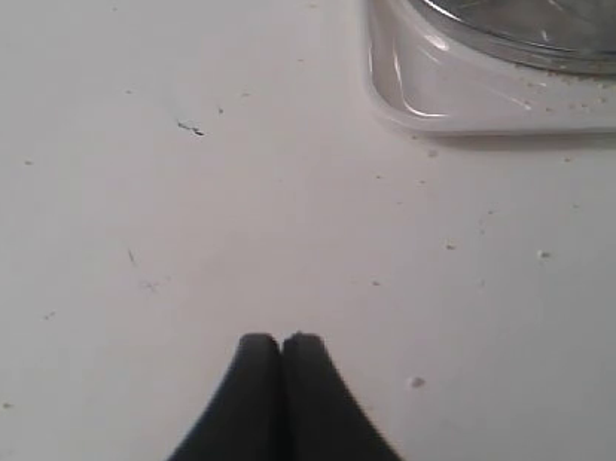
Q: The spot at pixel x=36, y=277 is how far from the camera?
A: 26.2 centimeters
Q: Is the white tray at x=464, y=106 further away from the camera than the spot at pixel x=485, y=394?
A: yes
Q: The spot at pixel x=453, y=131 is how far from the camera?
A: 29.8 centimeters
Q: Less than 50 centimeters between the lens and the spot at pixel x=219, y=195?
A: yes
